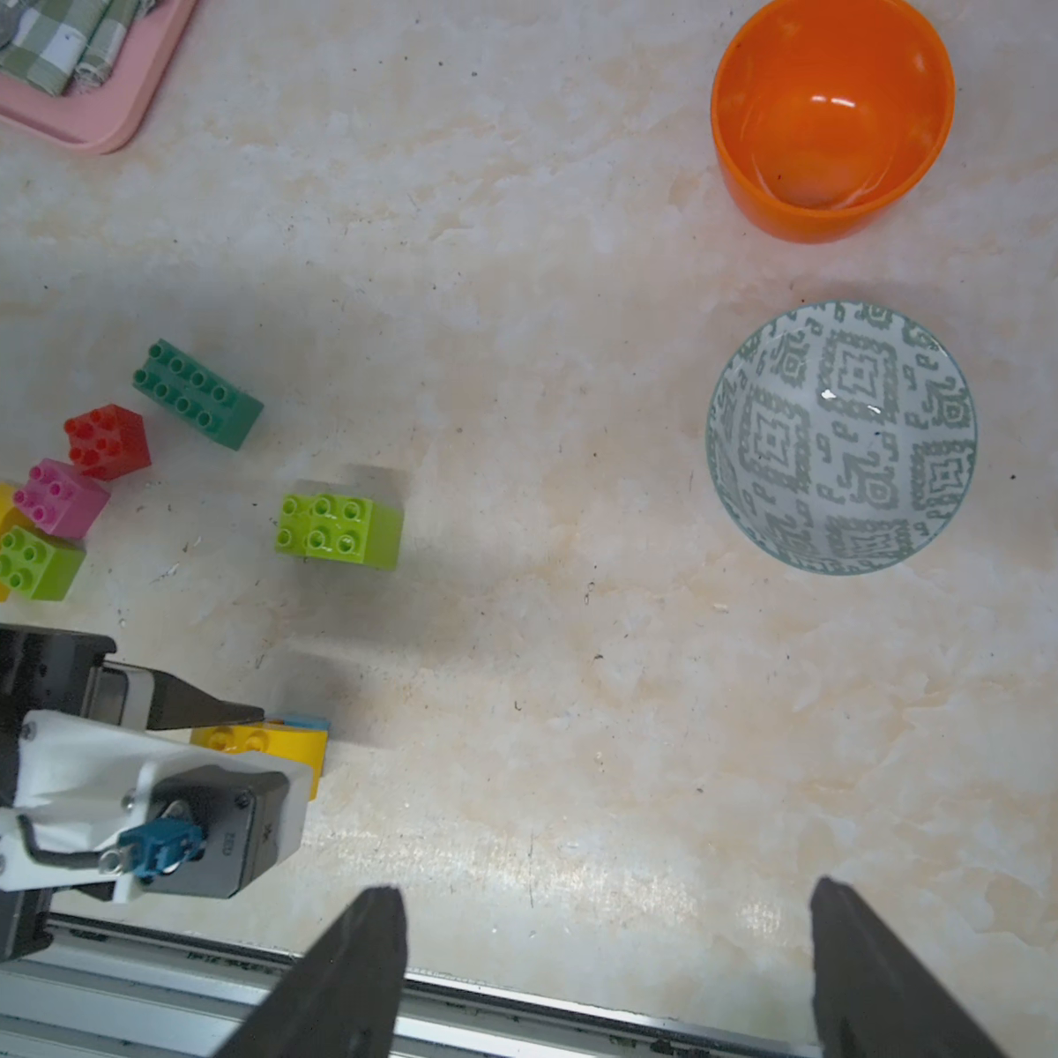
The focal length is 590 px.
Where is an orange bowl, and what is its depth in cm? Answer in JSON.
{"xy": [830, 121], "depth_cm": 30.5}
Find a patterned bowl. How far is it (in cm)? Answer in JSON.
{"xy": [842, 439], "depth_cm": 29.8}
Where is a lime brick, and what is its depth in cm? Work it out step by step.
Position in the image: (337, 531)
Edges: (280, 519), (399, 537)
Size in pixels = √((399 − 280)² + (537 − 519)²) = 120 px
Real size ≈ 6.4 cm
Distance from the camera = focal length × real size / size in pixels = 590 × 6.4 / 120 = 31.5 cm
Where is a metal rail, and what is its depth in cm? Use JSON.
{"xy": [508, 1004], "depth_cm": 31.4}
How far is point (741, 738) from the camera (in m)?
0.307
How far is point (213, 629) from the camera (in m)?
0.344
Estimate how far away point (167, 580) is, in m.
0.351
